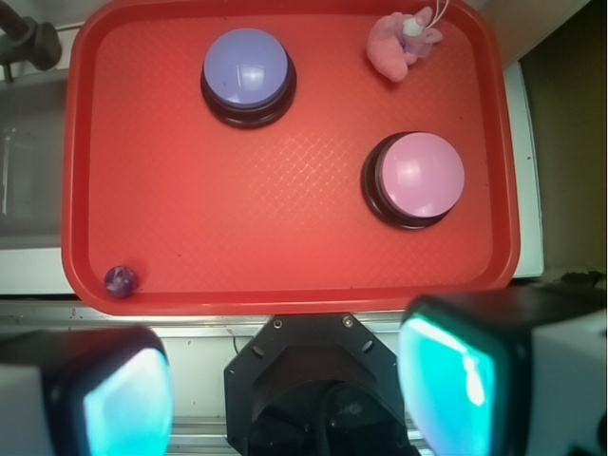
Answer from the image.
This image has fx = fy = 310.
Camera-to-point (145, 139) range in centimetres? Return JSON.
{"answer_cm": 28.6}
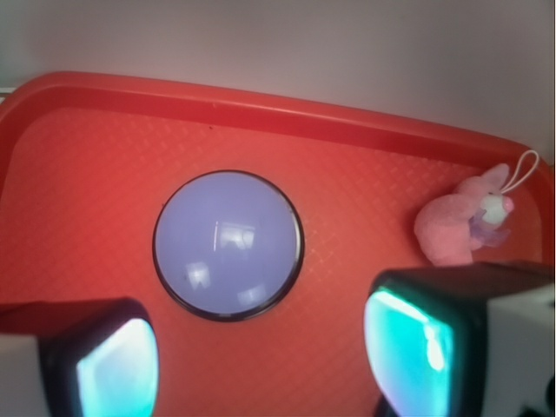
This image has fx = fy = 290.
Camera-to-point (200, 120) range in centimetres? Return JSON.
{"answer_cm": 18.1}
